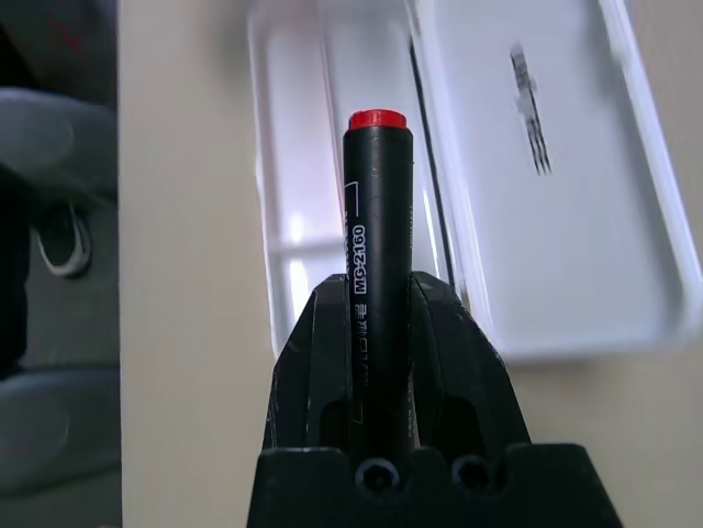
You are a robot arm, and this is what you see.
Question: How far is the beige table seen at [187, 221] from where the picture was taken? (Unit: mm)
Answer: 213 mm

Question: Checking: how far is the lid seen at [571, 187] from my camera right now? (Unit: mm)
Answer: 152 mm

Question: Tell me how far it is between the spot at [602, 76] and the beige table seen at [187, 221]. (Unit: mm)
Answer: 183 mm

